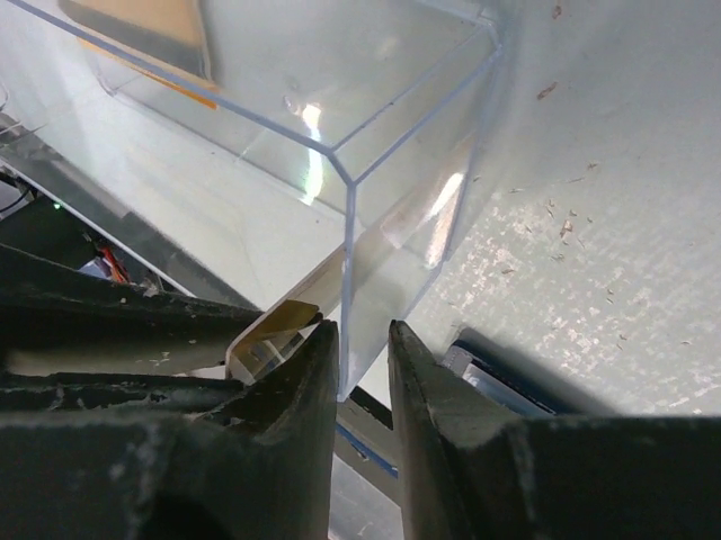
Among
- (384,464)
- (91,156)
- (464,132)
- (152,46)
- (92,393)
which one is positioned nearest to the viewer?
(92,393)

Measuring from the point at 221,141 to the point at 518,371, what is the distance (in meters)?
0.157

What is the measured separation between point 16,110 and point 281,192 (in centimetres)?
26.7

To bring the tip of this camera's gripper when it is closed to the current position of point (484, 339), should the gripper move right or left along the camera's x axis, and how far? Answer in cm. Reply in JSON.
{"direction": "right", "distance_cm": 4.8}

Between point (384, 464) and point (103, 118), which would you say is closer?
point (103, 118)

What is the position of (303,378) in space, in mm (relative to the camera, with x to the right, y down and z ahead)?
(-11, 21, 96)

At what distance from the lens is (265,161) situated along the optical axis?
7.88 inches

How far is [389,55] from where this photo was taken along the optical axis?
0.432ft

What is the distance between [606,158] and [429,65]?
5.0 cm

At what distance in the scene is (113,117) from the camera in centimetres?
25.8

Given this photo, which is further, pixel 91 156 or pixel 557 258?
pixel 91 156

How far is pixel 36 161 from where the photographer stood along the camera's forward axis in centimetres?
36.9

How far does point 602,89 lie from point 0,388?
12.8 centimetres

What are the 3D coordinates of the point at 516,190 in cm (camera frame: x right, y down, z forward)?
(4.4, -2.2, 13.6)

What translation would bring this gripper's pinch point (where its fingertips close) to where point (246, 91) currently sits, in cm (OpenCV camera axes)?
(-4.3, -8.3, 2.8)

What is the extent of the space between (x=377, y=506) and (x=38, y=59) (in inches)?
16.79

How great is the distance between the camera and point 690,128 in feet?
0.327

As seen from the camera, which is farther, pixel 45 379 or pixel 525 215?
pixel 525 215

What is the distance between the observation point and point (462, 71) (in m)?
0.122

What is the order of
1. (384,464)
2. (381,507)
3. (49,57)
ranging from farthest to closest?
(381,507)
(384,464)
(49,57)

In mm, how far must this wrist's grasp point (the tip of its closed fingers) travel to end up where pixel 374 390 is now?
146

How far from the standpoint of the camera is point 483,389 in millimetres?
194

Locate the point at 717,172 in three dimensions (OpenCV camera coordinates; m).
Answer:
(0.076, -0.021, 0.102)

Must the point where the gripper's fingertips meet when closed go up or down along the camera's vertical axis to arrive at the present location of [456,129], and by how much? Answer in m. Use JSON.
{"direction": "up", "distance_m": 0.056}

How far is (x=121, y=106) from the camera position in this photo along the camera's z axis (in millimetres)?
246

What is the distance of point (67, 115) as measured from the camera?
297 millimetres
